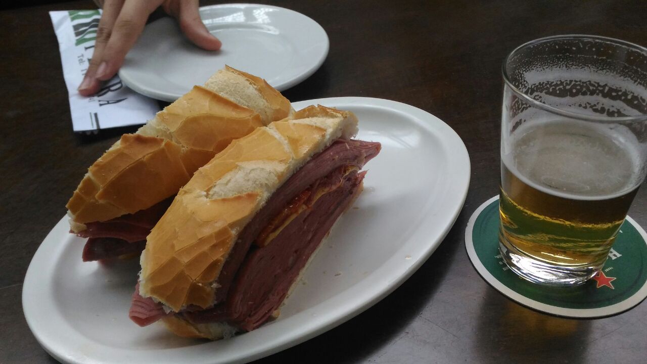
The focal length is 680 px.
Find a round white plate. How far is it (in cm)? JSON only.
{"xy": [241, 48], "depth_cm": 53.8}
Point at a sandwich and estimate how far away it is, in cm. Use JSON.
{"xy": [249, 224], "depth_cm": 29.2}
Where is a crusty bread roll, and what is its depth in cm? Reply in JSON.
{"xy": [173, 146], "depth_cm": 33.5}
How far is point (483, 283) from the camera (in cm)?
30.5
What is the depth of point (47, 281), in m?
0.318
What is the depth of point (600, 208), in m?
0.268
